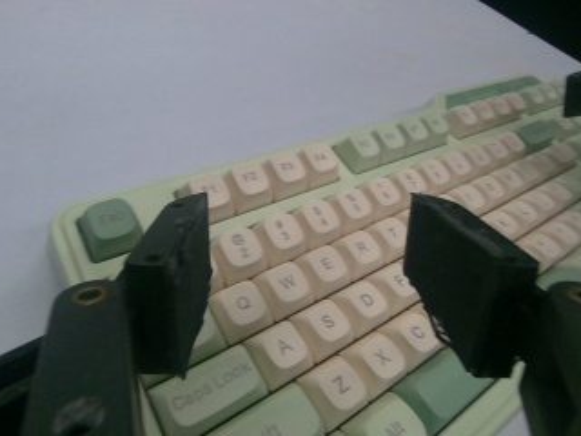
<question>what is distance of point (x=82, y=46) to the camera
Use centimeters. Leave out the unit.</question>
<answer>25.8</answer>
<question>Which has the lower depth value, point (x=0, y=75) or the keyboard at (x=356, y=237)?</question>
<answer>keyboard at (x=356, y=237)</answer>
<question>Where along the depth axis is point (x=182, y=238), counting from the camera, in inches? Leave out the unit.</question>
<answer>3.1</answer>
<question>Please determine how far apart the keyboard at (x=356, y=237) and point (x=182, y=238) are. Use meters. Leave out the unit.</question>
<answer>0.098</answer>
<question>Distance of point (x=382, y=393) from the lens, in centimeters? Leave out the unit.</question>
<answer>13.1</answer>
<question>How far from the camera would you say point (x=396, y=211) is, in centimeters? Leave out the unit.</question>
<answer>18.4</answer>
